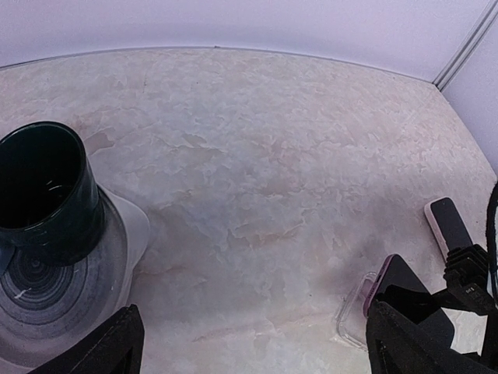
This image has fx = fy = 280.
Question: would 0.2 m of forward travel leave the gripper short of the phone at 397,282
Answer: no

Question: would 0.05 m of forward travel leave the gripper short of the case at 352,313
Answer: yes

Question: would 0.076 m of forward travel leave the gripper short of the dark cup at 43,195
Answer: yes

Question: would 0.02 m of forward travel leave the gripper short of the grey-ringed plate at 47,312
Answer: yes

Question: To get the grey-ringed plate at 47,312 straight ahead of the gripper, up or down in its camera view?
Answer: down

Question: Is the grey-ringed plate at 47,312 left or right of the gripper, and by how much? (in m)
Answer: 0.167 left

Question: Relative to the TCP, is the case at 352,313 off to the right?
Answer: yes

